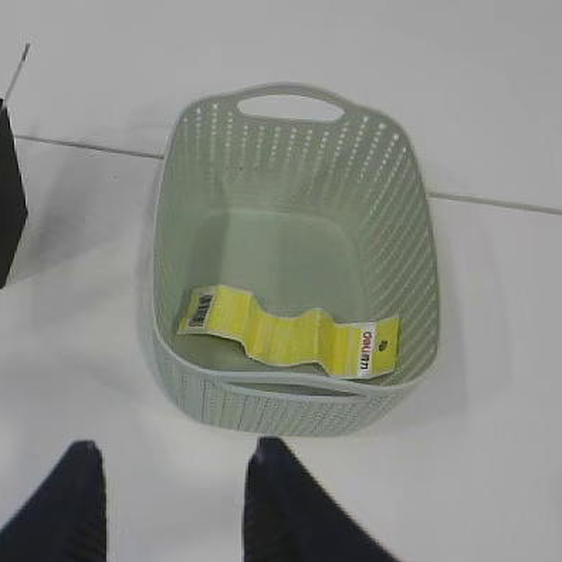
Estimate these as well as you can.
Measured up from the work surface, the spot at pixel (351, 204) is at 2.2 centimeters.
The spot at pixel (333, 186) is 2.8 centimeters above the work surface.
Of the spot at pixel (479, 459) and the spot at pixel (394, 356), the spot at pixel (394, 356) is higher.
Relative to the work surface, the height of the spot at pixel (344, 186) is 3.2 centimeters.
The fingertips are 26.9 centimeters off the work surface.
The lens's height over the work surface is 38.4 centimeters.
